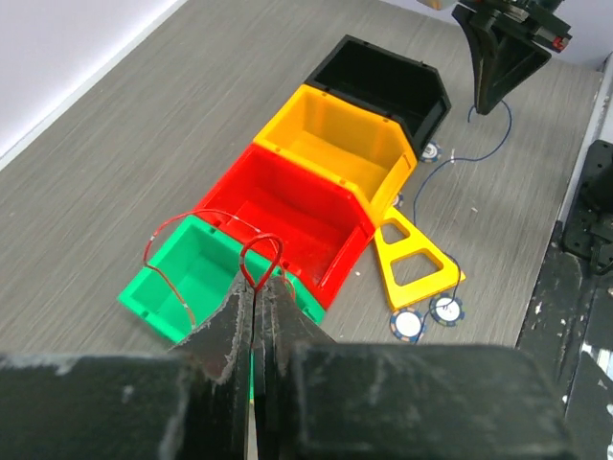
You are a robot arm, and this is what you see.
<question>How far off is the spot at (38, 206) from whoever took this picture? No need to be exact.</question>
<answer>53cm</answer>
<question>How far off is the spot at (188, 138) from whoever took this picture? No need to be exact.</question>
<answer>60cm</answer>
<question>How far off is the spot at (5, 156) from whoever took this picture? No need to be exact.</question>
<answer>57cm</answer>
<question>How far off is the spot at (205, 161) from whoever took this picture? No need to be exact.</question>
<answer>58cm</answer>
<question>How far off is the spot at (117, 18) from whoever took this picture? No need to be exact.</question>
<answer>67cm</answer>
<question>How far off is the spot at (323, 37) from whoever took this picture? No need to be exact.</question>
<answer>72cm</answer>
